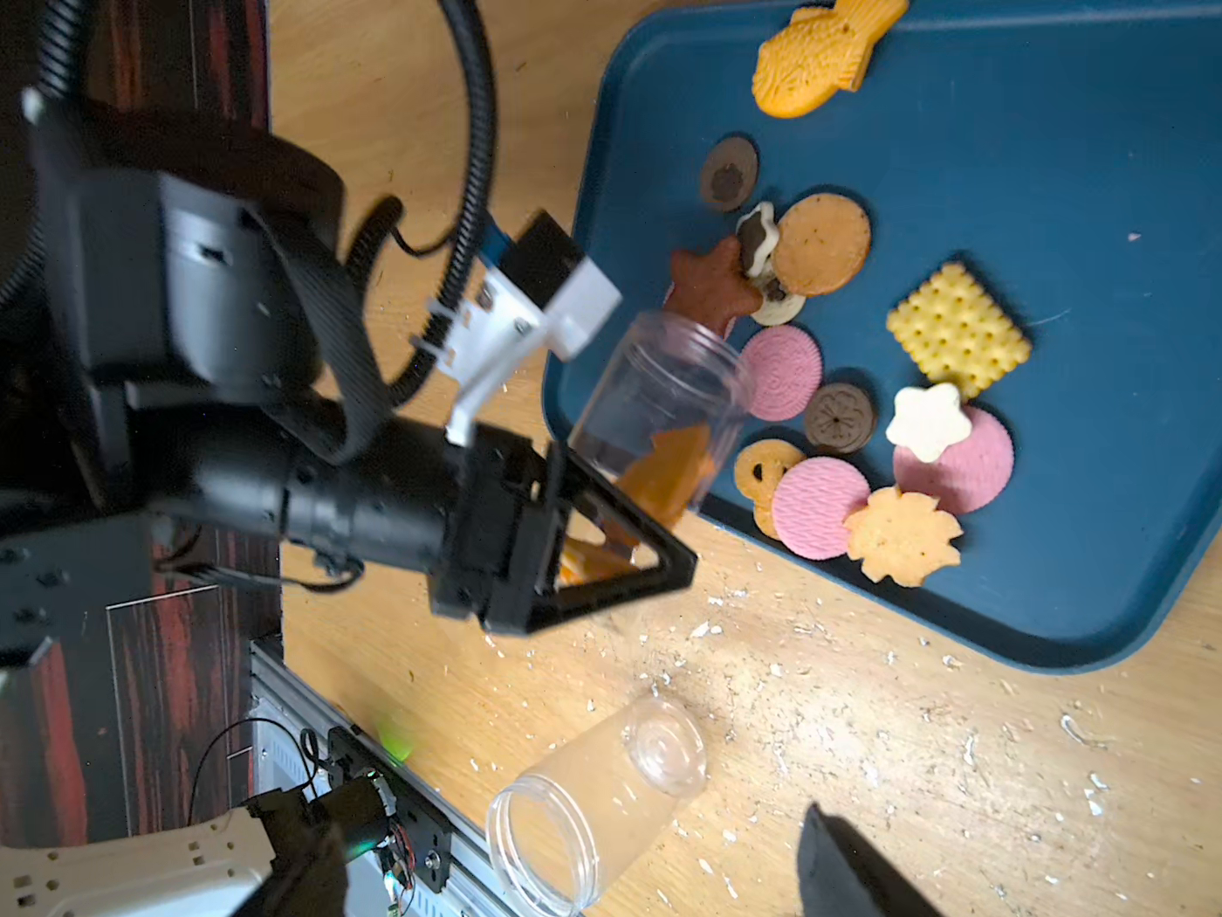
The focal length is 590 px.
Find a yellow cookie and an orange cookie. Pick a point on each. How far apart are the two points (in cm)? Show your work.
Yellow cookie: at (901, 529), depth ≈ 24.9 cm
Orange cookie: at (820, 256), depth ≈ 26.2 cm
Difference across the image ≈ 11.7 cm
Depth difference = 26.2 - 24.9 = 1.3 cm
Distance = √(difference across the image² + depth difference²) = √(11.7² + 1.3²) = 11.8 cm
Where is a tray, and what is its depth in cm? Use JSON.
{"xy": [1145, 158], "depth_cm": 20.0}
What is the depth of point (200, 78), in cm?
60.5
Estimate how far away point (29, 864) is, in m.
0.325
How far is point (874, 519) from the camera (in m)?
0.253
